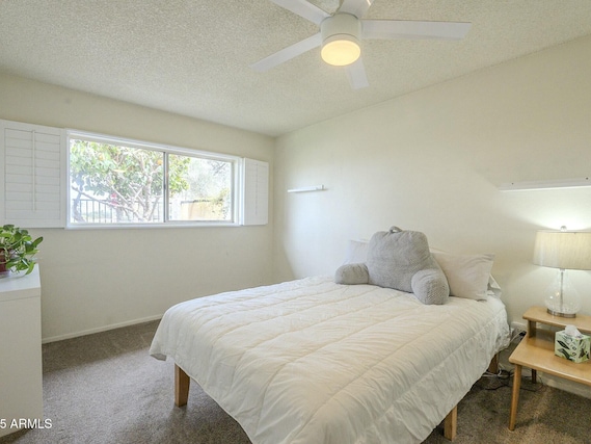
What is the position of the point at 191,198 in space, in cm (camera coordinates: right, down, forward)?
(-132, -30, 372)

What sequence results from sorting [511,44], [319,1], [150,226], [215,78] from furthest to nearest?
[150,226]
[215,78]
[511,44]
[319,1]

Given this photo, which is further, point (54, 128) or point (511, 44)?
point (54, 128)

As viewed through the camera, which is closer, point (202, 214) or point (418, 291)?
point (418, 291)

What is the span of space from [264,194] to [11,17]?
2.87 m

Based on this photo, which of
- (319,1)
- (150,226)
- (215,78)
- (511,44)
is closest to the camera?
(319,1)

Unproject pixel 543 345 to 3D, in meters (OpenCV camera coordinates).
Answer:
(1.60, 0.79, 1.75)

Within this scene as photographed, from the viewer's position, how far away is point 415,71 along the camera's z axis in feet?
7.66

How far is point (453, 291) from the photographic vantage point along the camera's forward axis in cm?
209

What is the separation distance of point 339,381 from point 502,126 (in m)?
2.32

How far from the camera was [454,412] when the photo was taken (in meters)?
1.48

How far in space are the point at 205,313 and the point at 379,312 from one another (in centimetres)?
104

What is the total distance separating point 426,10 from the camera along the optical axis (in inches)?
65.1

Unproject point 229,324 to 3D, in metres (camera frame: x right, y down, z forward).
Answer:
(-0.34, 0.54, 1.51)

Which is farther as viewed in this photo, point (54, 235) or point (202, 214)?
point (202, 214)

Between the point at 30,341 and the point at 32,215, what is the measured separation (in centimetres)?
148

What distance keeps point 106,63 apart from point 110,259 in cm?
185

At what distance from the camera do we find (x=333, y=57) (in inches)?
57.5

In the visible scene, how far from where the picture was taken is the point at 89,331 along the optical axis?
2.97 metres

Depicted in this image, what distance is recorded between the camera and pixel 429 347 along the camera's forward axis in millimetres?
1342

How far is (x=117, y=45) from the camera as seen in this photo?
208 centimetres

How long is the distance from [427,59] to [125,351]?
351 cm

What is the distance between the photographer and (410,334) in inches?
55.3
